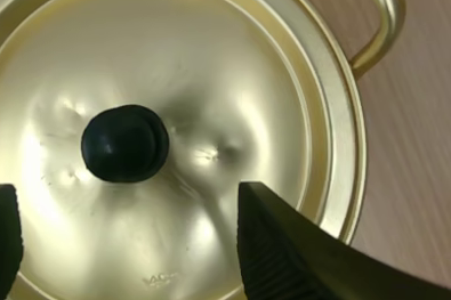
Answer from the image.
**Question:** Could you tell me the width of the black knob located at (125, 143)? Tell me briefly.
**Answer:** Just about 3.0 cm.

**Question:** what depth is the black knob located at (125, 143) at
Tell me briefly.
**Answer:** The depth is 13.8 cm.

